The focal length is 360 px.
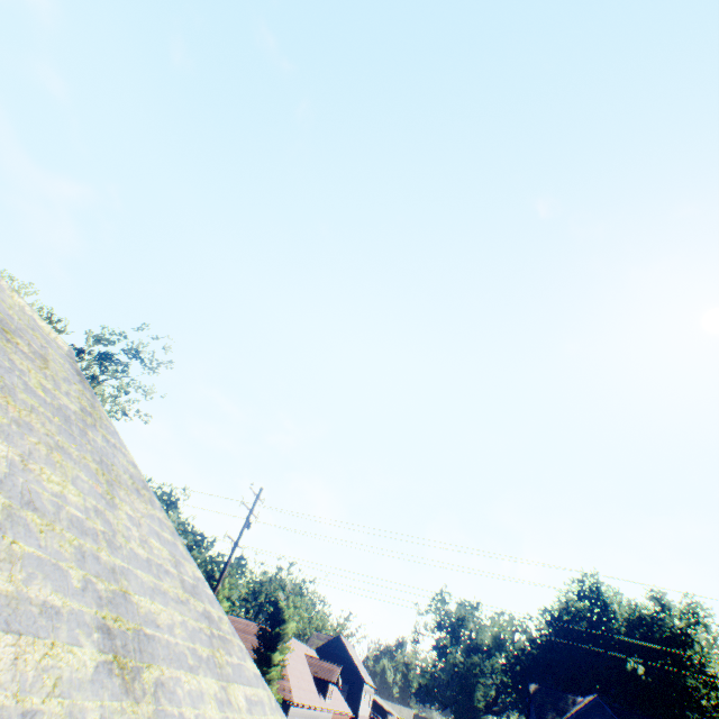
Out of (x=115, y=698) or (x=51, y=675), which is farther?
(x=115, y=698)

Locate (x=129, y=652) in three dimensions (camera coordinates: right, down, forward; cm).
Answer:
(-205, 261, 321)

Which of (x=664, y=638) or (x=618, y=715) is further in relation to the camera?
(x=664, y=638)

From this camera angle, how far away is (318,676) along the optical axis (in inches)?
1476

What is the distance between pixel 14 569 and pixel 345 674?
66917mm

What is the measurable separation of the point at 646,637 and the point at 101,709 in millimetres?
72948

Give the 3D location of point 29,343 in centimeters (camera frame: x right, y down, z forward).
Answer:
(-458, -23, 499)

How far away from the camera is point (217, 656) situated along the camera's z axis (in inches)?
185

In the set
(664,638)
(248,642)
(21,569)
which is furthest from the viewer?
(664,638)

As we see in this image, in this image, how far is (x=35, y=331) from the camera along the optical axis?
5.39 meters

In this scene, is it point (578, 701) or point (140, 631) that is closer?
point (140, 631)

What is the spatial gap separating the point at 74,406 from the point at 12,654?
3693 mm

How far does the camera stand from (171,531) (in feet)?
18.8

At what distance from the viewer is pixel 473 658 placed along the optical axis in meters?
76.4

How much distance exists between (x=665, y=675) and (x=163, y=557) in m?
66.1

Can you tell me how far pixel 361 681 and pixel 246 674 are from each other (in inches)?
2461

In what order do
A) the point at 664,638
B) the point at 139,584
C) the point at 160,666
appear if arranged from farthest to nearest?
the point at 664,638 > the point at 139,584 > the point at 160,666

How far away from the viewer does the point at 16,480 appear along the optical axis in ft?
10.3

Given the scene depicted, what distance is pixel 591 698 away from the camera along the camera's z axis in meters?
36.2

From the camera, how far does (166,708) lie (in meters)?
3.22

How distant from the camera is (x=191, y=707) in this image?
11.7ft

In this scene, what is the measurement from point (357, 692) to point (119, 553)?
65.1 metres

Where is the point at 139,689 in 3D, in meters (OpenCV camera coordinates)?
(-1.87, 2.80, 3.05)
